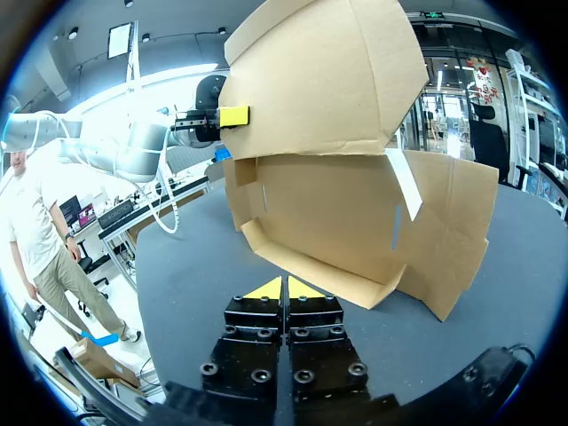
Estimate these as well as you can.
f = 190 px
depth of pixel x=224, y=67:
280.1 cm
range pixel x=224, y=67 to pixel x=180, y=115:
397.3 cm
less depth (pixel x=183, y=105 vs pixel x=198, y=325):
pixel x=198, y=325
